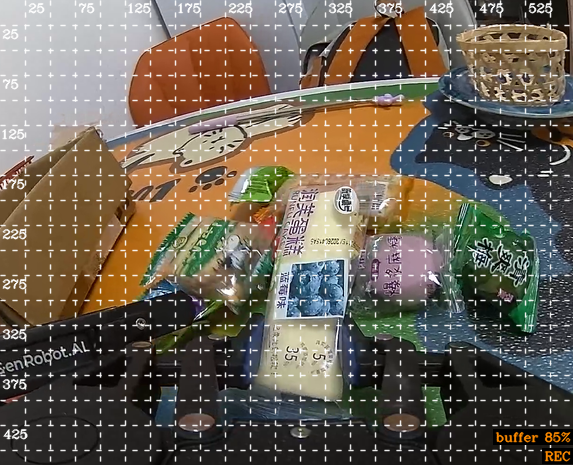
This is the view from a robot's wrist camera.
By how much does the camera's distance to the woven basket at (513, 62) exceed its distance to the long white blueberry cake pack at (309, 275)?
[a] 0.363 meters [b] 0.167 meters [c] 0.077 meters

c

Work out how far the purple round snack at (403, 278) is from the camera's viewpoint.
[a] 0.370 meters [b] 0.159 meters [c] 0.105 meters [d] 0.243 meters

b

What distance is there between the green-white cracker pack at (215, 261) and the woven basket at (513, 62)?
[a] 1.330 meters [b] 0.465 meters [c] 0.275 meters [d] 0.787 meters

c

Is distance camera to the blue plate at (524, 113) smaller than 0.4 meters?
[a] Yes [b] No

a

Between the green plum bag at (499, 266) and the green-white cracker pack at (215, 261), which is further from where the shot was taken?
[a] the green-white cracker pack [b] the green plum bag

a

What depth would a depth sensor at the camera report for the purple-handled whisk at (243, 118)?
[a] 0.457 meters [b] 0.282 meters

a

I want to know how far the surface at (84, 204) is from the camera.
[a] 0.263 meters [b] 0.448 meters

a

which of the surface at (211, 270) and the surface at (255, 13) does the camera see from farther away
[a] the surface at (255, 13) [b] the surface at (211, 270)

a

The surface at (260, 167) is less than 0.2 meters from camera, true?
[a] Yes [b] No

b

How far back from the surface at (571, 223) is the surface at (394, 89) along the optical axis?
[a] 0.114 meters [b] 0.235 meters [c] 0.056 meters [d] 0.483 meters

b

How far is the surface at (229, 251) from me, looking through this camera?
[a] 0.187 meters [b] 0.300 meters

a

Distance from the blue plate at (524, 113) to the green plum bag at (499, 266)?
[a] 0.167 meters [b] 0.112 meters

a

